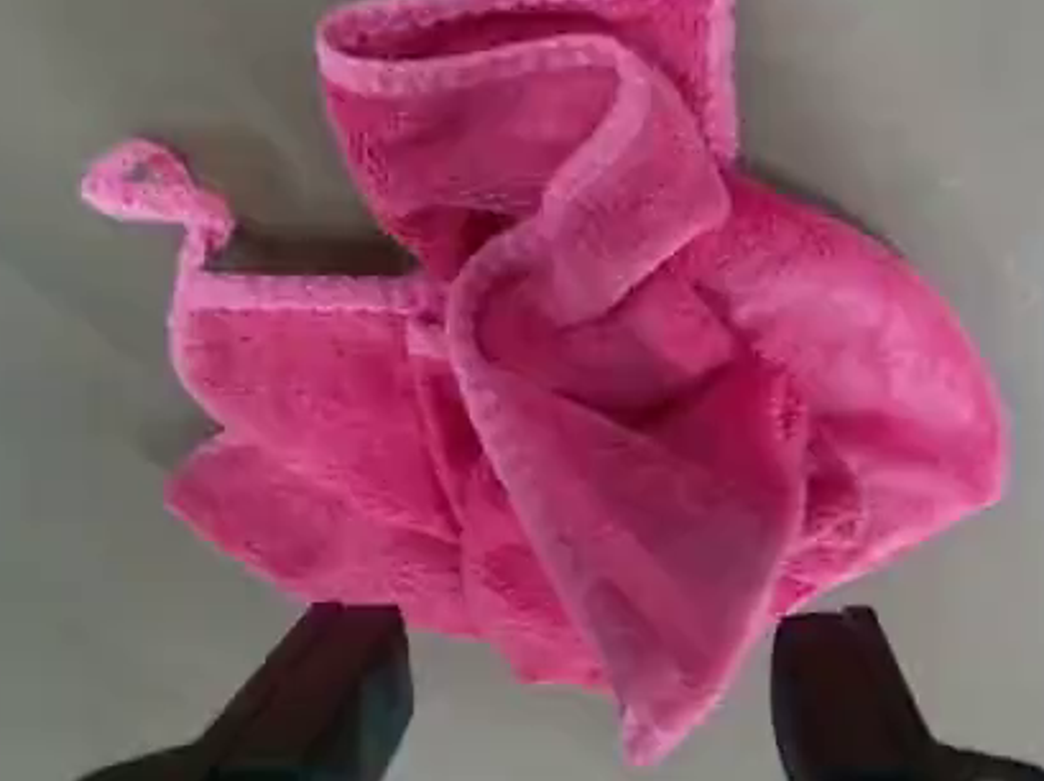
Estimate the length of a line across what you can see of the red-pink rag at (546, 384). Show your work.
True span ≈ 12.5 cm
Edge pixels: (322, 24), (729, 678)
Apparent span = √((729 − 322)² + (678 − 24)²) = 770 px
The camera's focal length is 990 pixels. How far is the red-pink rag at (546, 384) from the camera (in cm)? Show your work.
Distance from the camera = focal length × true span ÷ apparent span = 990 × 12.5 ÷ 770 = 16.1 cm
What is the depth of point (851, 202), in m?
0.183
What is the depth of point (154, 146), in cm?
17.0
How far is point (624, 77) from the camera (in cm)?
15.0
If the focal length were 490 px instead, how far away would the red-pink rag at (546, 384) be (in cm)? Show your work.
Distance from the camera = focal length × true span ÷ apparent span = 490 × 12.5 ÷ 770 = 8.0 cm
